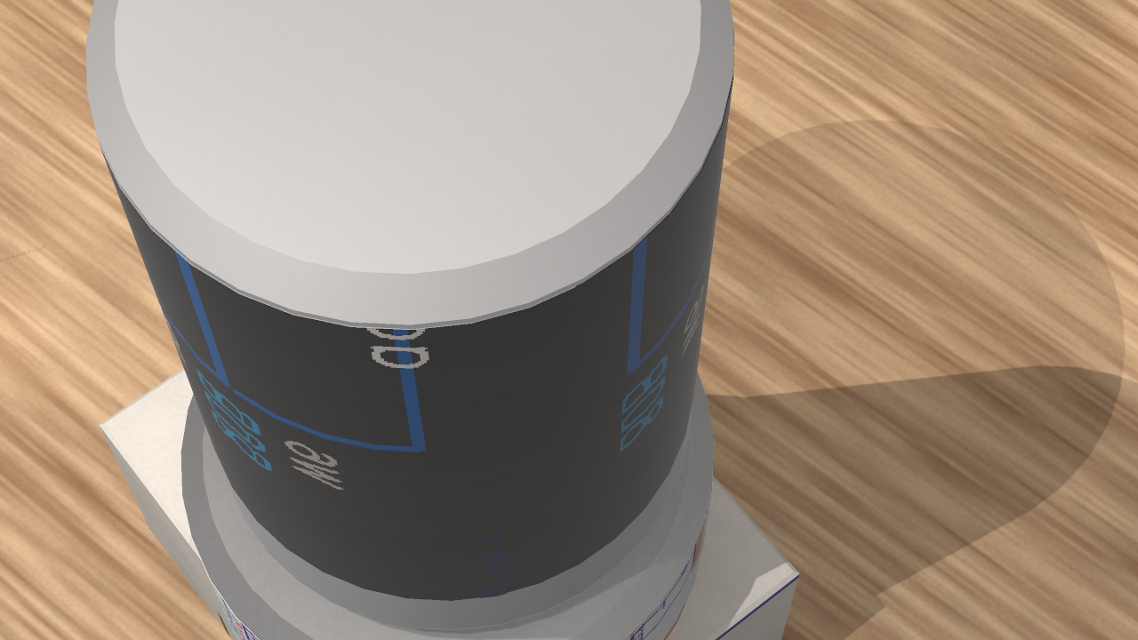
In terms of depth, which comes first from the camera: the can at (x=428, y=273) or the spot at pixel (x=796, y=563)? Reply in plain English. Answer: The can at (x=428, y=273) is nearer.
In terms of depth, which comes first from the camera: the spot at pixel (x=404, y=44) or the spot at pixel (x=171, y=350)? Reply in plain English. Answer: The spot at pixel (x=404, y=44) is nearer.
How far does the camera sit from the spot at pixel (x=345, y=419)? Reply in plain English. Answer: 25.1 cm or so.
